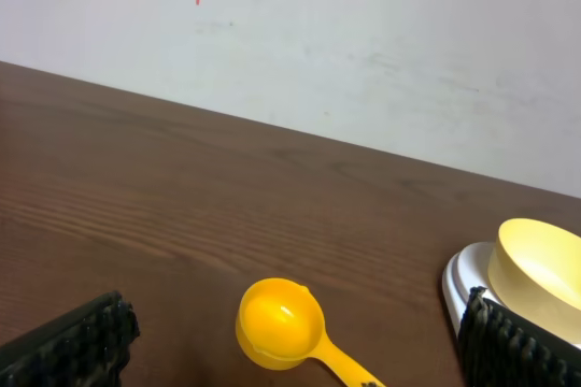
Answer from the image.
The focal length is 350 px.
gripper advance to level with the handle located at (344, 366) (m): 0.09
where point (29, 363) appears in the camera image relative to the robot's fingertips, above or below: below
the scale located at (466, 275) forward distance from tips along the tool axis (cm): 19
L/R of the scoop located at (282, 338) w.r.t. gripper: left
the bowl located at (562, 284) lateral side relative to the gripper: right
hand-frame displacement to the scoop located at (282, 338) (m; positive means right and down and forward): -0.01, 0.14, 0.12
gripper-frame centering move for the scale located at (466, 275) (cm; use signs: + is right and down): 16, 14
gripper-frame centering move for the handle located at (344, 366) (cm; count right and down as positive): 3, 14
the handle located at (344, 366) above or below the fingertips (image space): below
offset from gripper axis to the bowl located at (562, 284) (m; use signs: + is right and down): 0.25, 0.15
